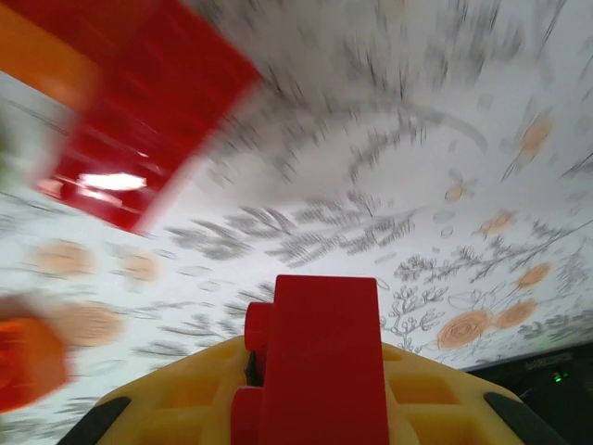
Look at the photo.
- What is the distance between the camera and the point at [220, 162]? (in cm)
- approximately 12.7 centimeters
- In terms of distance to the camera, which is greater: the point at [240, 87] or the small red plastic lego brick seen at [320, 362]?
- the point at [240, 87]
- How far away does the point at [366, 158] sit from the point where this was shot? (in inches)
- approximately 5.6 inches
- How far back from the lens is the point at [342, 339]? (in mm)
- approximately 66 millimeters
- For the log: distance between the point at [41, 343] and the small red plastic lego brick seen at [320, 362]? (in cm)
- approximately 13.3 centimeters
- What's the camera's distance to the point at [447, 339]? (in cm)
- approximately 24.3 centimeters
